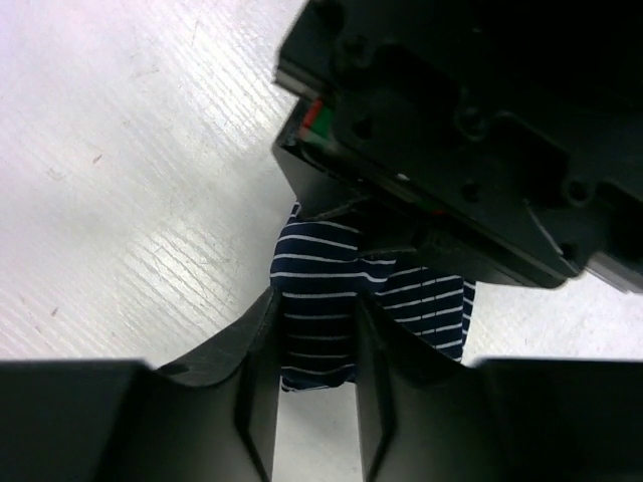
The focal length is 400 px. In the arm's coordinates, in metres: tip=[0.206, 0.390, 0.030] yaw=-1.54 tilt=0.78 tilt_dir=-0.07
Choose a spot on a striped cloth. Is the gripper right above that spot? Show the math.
Striped cloth: pixel (317, 270)
Going straight down, the gripper lands at: (311, 289)
Error right in the picture ≈ 0.001 m
Error up in the picture ≈ 0.009 m
Picture right, in the arm's axes = (cos(yaw), sin(yaw)) = (cos(-1.54), sin(-1.54)) = (0.031, -1.000)
Picture up, in the arm's axes = (-sin(yaw), cos(yaw)) = (1.000, 0.031)
Move = error right × picture right + error up × picture up = 0.001 × (0.031, -1.000) + 0.009 × (1.000, 0.031) = (0.009, -0.001) m
Goal = tip + move = (0.206, 0.390) + (0.009, -0.001) = (0.215, 0.389) m
Length of the move = √(0.009² + (-0.001)²) = 0.009 m
Lined up (within 0.02 m)? 0.009 < 0.02, so yes
